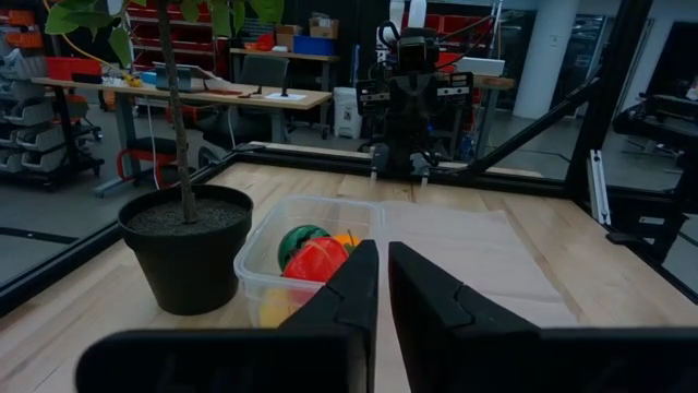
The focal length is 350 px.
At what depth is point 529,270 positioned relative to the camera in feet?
1.536

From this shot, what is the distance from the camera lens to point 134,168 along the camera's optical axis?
2773 millimetres

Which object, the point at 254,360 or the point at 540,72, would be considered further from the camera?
the point at 540,72

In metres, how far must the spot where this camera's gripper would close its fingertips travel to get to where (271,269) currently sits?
0.274

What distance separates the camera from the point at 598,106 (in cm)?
66.8

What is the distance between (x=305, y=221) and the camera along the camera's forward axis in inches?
16.92

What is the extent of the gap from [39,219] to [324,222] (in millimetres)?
2438

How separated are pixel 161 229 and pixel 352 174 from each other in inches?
19.07

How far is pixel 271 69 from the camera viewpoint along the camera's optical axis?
3152 mm

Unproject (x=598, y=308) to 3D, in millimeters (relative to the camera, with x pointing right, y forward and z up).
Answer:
(287, 407, -127)

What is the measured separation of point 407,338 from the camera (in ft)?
0.280

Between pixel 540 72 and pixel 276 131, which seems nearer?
pixel 276 131

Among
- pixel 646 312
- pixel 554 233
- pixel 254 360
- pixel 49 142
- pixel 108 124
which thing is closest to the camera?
pixel 254 360

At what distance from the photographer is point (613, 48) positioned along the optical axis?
63.5 centimetres

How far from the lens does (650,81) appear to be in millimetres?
4161

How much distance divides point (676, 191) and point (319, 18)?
465.0cm

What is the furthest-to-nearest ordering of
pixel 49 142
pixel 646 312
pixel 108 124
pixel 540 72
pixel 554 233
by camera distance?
pixel 540 72 > pixel 108 124 > pixel 49 142 > pixel 554 233 > pixel 646 312

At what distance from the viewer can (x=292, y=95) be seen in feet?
8.597

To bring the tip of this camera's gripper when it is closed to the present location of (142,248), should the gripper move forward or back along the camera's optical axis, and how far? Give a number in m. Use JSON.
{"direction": "forward", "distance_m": 0.193}

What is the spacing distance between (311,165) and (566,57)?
482.0 centimetres

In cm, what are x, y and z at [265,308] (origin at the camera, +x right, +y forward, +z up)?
(-7.2, 29.3, -9.1)

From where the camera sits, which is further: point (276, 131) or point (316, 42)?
point (316, 42)

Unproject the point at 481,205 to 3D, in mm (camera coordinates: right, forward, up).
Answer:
(243, 659, -12)

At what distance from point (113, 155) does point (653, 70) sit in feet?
19.238

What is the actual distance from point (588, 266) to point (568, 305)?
0.392ft

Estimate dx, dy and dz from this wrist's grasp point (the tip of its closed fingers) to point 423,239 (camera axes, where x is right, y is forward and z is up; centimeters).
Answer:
(9.6, 41.2, -4.0)

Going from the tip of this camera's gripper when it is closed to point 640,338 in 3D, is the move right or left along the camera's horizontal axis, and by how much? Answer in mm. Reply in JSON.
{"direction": "right", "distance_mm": 19}
